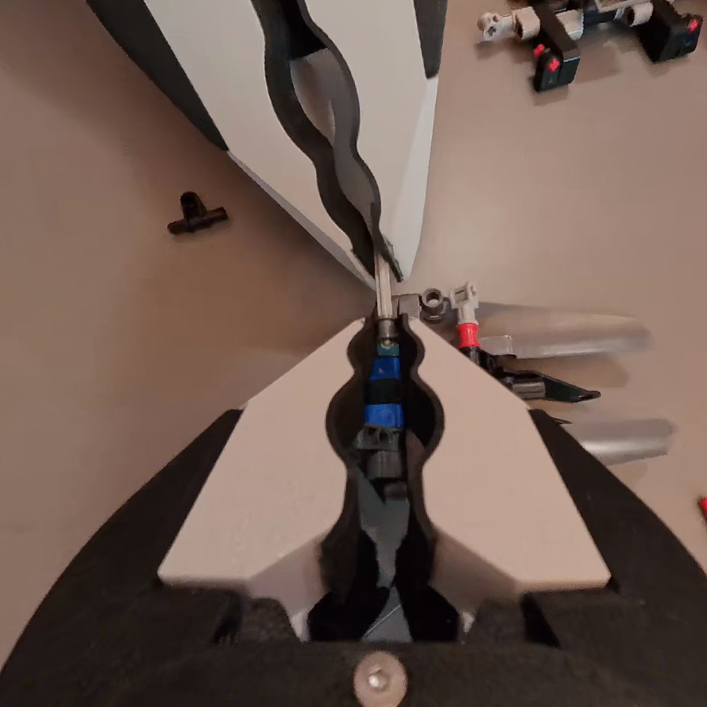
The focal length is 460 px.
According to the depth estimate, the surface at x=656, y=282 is 17 cm from the camera.
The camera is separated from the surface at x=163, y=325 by 19 cm.
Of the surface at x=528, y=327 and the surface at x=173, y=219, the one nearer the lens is the surface at x=528, y=327.
